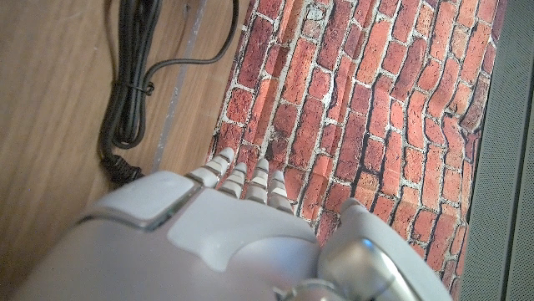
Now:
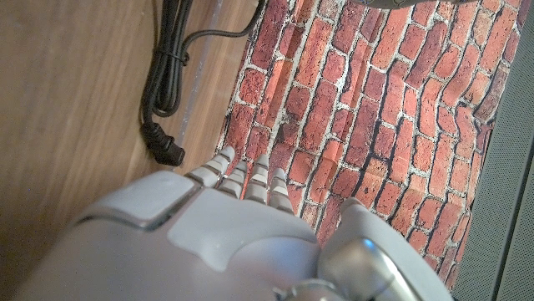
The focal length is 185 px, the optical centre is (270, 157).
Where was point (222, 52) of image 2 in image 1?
[204, 74]
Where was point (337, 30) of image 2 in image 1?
[321, 49]
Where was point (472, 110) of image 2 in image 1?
[458, 120]
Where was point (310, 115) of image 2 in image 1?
[299, 131]
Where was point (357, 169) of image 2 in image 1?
[348, 183]
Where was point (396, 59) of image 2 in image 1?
[380, 74]
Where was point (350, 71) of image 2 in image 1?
[335, 87]
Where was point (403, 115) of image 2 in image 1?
[390, 128]
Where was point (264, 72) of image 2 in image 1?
[251, 91]
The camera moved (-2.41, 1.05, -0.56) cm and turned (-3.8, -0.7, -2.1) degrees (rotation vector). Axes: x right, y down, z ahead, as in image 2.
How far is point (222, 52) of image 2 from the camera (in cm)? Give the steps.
In image 1: (204, 74)
Lens distortion: small, but non-square pixels can throw off triangulation
Depth by eye ≈ 31.3 cm
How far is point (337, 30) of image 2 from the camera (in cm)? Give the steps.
In image 1: (321, 49)
Lens distortion: small, but non-square pixels can throw off triangulation
Depth by eye ≈ 53.9 cm
